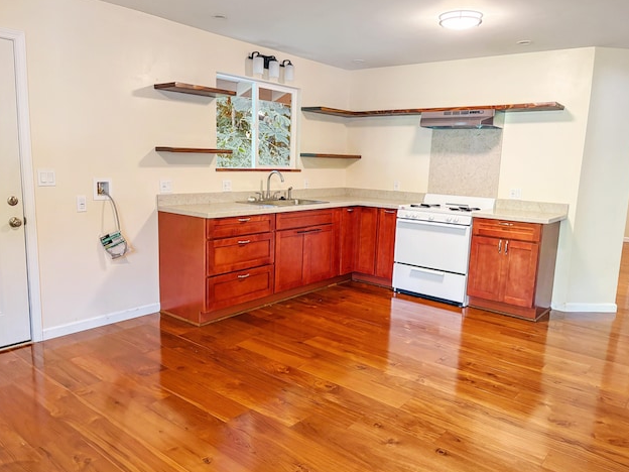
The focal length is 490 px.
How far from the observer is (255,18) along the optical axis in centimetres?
365

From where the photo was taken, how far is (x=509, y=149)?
15.2 ft

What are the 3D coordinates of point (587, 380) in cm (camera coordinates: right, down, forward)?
(168, 89, 300)

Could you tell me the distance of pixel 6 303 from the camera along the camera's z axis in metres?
3.17

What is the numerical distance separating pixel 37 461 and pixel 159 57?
9.56ft

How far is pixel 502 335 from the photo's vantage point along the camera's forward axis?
149 inches

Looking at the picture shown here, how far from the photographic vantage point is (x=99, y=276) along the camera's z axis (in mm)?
3631

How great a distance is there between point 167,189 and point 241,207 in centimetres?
61

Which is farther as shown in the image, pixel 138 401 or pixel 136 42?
pixel 136 42

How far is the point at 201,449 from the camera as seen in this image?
218 centimetres

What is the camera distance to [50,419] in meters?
2.38

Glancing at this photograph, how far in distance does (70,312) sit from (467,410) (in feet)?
9.02

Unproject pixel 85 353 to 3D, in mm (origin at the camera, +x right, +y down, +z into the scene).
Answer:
(-1498, 767, 3171)

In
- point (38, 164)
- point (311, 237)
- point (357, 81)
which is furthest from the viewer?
point (357, 81)

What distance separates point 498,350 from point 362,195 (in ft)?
8.90

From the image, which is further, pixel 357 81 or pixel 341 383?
pixel 357 81

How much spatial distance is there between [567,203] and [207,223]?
10.3 ft

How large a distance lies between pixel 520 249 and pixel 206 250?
2583 millimetres

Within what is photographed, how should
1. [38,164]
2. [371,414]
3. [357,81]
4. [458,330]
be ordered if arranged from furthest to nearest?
[357,81]
[458,330]
[38,164]
[371,414]

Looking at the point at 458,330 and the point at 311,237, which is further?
the point at 311,237

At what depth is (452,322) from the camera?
13.3 ft

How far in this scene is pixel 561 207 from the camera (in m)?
4.36

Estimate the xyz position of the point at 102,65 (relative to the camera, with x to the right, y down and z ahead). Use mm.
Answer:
(-1510, -1216, 3458)
